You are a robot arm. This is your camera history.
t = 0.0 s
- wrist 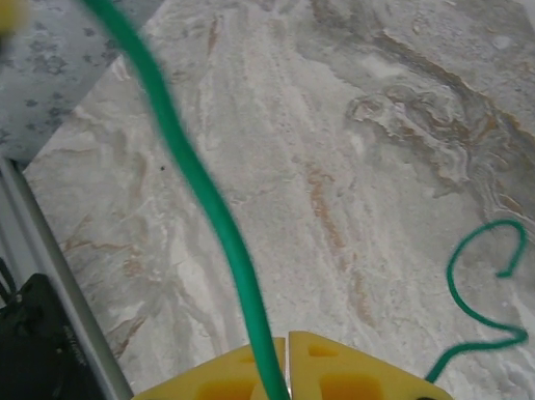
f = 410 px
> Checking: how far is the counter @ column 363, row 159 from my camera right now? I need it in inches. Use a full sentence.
The range from the camera to the counter @ column 363, row 159 is 11.1 inches.
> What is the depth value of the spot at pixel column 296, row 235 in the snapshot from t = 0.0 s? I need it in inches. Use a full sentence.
Along the camera's viewing axis, the spot at pixel column 296, row 235 in the snapshot from t = 0.0 s is 11.3 inches out.
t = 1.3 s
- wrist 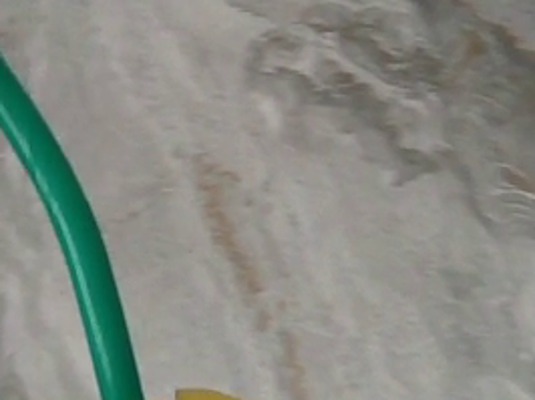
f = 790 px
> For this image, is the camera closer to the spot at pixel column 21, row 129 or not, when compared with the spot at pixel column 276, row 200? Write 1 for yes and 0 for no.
1
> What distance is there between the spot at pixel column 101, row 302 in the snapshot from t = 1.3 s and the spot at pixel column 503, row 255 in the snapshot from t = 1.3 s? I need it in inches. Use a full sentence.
The spot at pixel column 101, row 302 in the snapshot from t = 1.3 s and the spot at pixel column 503, row 255 in the snapshot from t = 1.3 s are 8.9 inches apart.
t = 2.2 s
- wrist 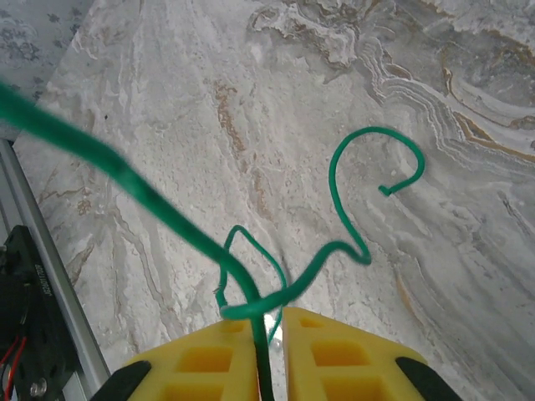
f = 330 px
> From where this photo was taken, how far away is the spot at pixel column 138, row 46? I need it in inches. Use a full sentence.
The spot at pixel column 138, row 46 is at a depth of 12.9 inches.
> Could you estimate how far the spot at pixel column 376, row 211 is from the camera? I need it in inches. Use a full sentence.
In this image, the depth of the spot at pixel column 376, row 211 is roughly 6.4 inches.
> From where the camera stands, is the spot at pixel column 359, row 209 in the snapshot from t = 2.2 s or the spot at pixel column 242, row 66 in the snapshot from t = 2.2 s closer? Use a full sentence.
When the spot at pixel column 359, row 209 in the snapshot from t = 2.2 s and the spot at pixel column 242, row 66 in the snapshot from t = 2.2 s are compared by distance to the camera, the closer is the spot at pixel column 359, row 209 in the snapshot from t = 2.2 s.
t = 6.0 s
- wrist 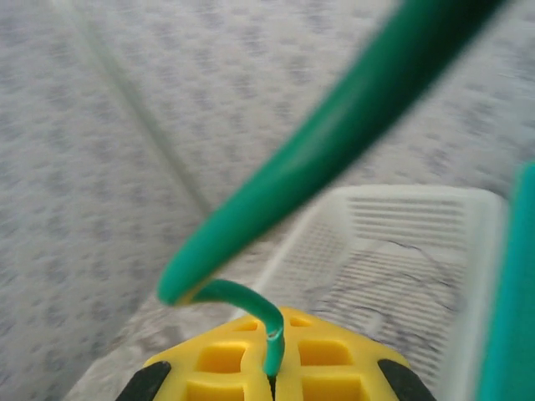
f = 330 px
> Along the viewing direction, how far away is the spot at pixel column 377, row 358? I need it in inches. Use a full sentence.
From where the picture was taken, the spot at pixel column 377, row 358 is about 2.5 inches away.
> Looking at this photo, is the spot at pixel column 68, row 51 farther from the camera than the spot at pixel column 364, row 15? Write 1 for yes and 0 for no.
1
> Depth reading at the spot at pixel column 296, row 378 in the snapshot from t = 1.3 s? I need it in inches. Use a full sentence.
The spot at pixel column 296, row 378 in the snapshot from t = 1.3 s is at a depth of 11.6 inches.
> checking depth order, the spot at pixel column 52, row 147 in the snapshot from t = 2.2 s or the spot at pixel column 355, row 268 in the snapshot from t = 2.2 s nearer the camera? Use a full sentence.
Of the spot at pixel column 52, row 147 in the snapshot from t = 2.2 s and the spot at pixel column 355, row 268 in the snapshot from t = 2.2 s, the camera is closer to the spot at pixel column 355, row 268 in the snapshot from t = 2.2 s.
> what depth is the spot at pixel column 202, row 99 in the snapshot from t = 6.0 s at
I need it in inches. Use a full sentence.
Along the camera's viewing axis, the spot at pixel column 202, row 99 in the snapshot from t = 6.0 s is 25.9 inches out.
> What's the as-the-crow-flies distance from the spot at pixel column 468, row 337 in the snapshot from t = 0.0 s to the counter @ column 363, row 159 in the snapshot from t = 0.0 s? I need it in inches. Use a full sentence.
The Euclidean distance from the spot at pixel column 468, row 337 in the snapshot from t = 0.0 s to the counter @ column 363, row 159 in the snapshot from t = 0.0 s measures 5.1 inches.
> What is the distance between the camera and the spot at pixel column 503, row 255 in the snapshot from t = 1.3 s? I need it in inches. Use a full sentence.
The spot at pixel column 503, row 255 in the snapshot from t = 1.3 s is at a depth of 10.6 inches.
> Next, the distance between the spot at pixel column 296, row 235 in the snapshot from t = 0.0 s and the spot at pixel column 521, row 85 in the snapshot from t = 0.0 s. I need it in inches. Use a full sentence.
Going straight from the spot at pixel column 296, row 235 in the snapshot from t = 0.0 s to the spot at pixel column 521, row 85 in the snapshot from t = 0.0 s covers 6.9 inches.
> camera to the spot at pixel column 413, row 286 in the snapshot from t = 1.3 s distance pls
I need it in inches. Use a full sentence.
The spot at pixel column 413, row 286 in the snapshot from t = 1.3 s sits 11.1 inches from the camera.
